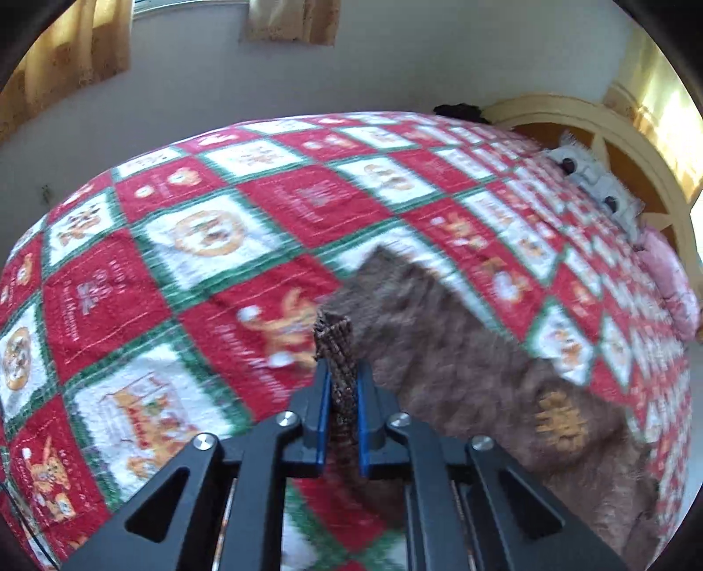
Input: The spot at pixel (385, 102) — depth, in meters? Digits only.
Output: 1.231
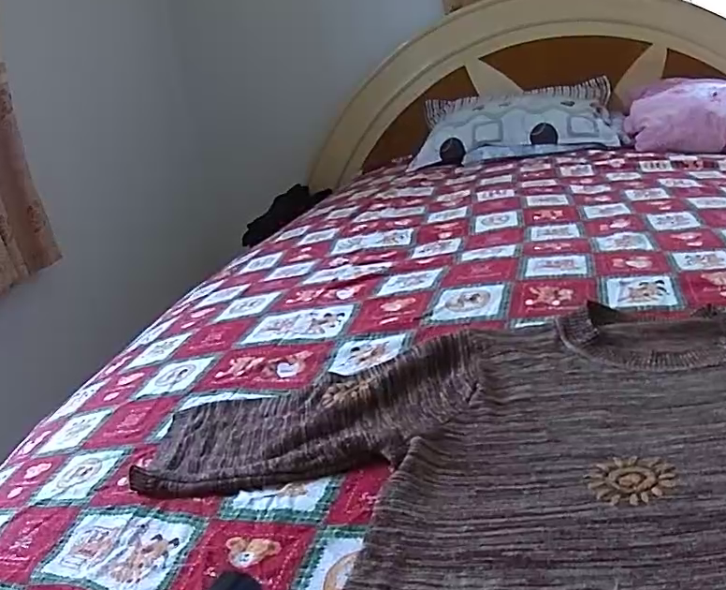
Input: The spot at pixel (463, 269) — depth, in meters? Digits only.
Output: 0.728
